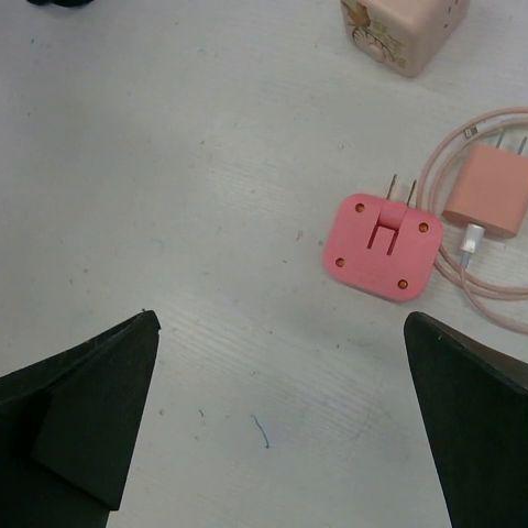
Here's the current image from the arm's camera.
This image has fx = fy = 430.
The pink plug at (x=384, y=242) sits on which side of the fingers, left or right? Right
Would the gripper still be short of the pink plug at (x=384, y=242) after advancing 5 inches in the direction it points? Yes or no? No
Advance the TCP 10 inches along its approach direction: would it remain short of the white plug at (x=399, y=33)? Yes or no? No
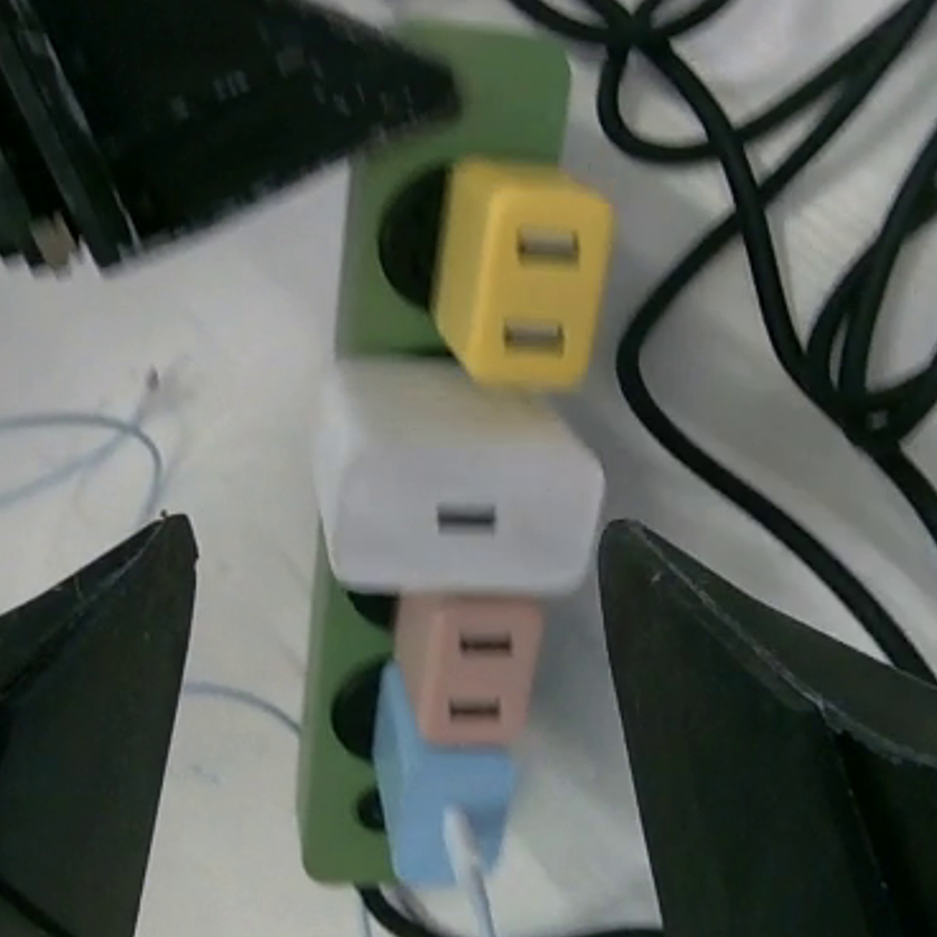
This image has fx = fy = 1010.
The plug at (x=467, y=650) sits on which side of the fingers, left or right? Right
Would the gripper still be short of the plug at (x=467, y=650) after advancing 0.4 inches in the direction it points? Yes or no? Yes
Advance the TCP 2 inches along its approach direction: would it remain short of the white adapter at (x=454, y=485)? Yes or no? No
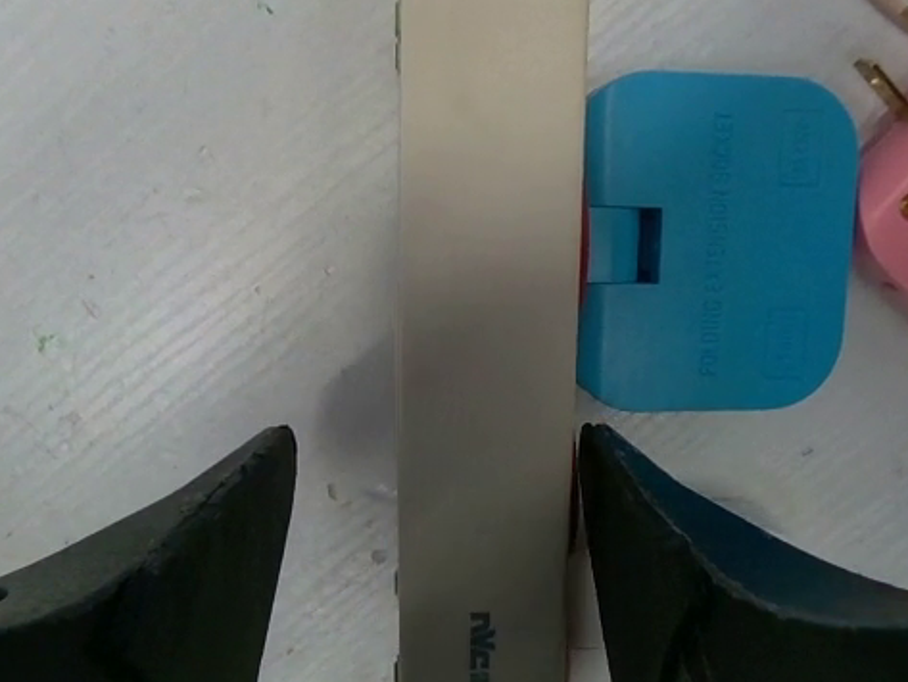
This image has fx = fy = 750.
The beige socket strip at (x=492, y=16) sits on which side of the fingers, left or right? Right
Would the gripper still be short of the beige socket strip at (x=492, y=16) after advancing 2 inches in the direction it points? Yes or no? No
